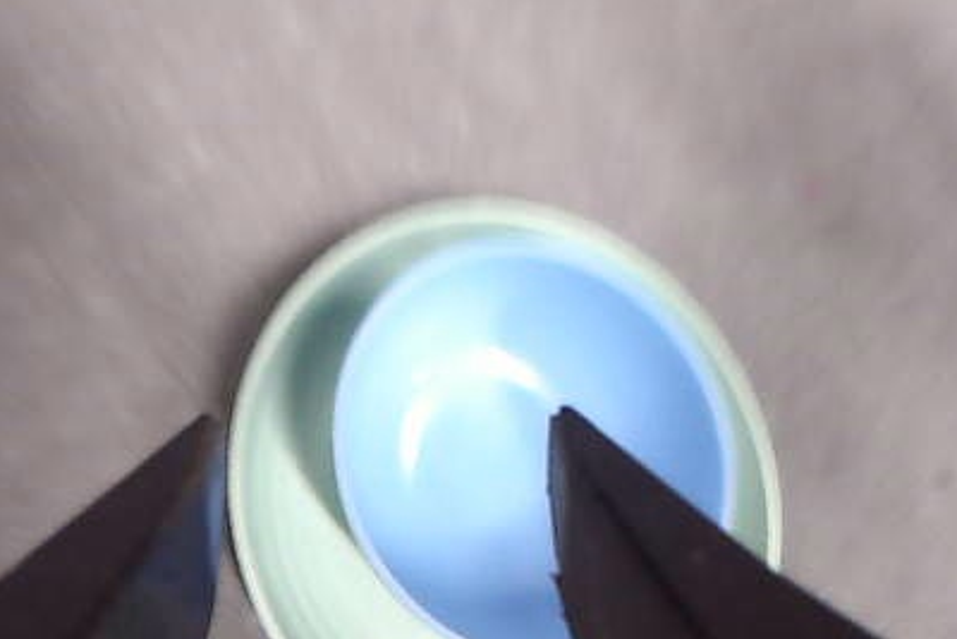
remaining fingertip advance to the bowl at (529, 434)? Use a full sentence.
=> The along-axis distance from the fingertips to the bowl at (529, 434) works out to 9.9 inches.
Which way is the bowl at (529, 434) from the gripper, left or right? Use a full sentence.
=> With the gripper as reference, the bowl at (529, 434) sits to the right.
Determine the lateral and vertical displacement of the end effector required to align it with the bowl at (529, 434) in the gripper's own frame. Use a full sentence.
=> The alignment correction needed for the bowl at (529, 434) in the end effector's frame is 2.0 inches to the right and 6.5 inches down.
